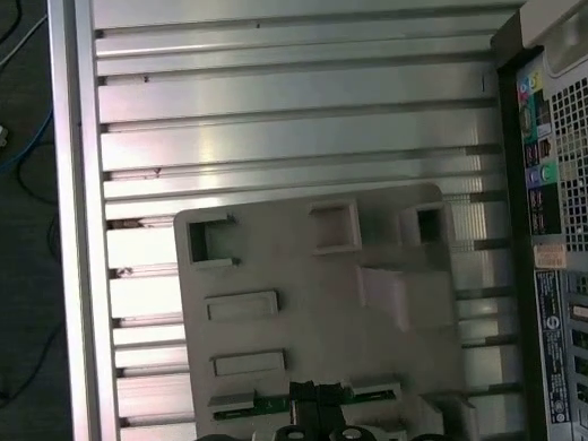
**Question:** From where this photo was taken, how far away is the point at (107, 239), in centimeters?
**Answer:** 35.9 cm from the camera.

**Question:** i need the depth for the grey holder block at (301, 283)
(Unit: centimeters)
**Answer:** 35.4 cm, roughly.

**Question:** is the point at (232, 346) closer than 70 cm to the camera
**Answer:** Yes.

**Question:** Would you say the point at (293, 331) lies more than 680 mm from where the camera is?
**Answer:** No.

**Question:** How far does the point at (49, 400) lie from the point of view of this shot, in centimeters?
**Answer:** The camera is 113.7 cm from the point at (49, 400).

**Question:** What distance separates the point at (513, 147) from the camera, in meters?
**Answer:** About 0.357 m from the camera.

